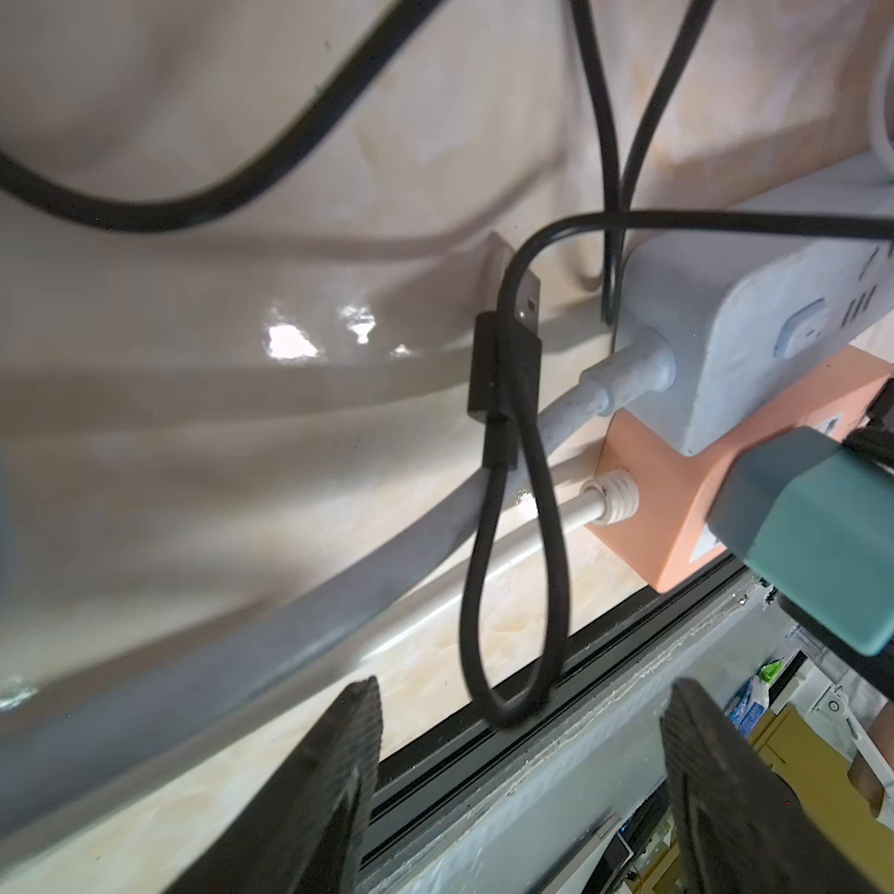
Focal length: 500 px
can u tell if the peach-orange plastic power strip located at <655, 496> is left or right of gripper right
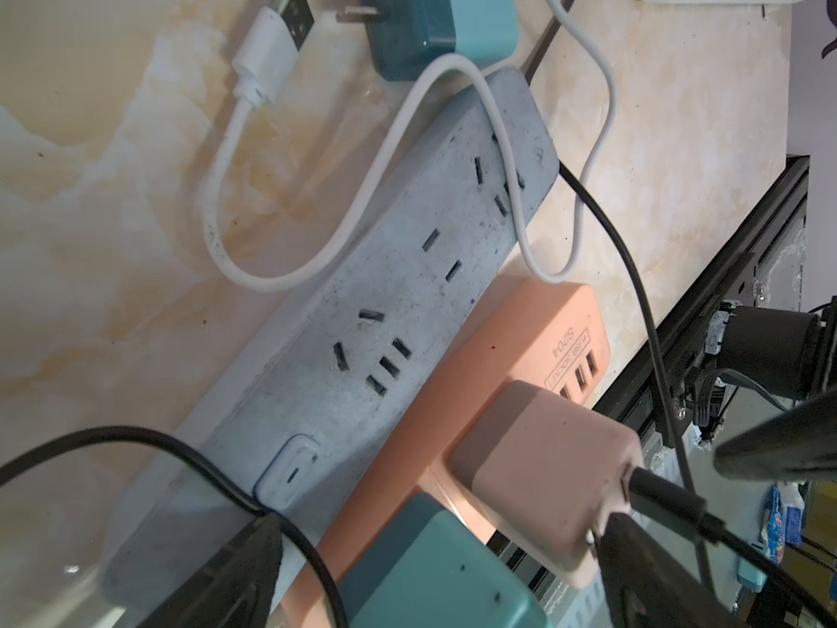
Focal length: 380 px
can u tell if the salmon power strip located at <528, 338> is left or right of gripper right
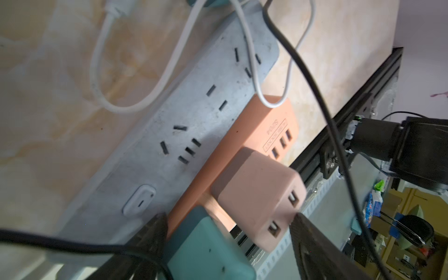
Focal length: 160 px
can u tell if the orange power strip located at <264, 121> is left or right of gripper right
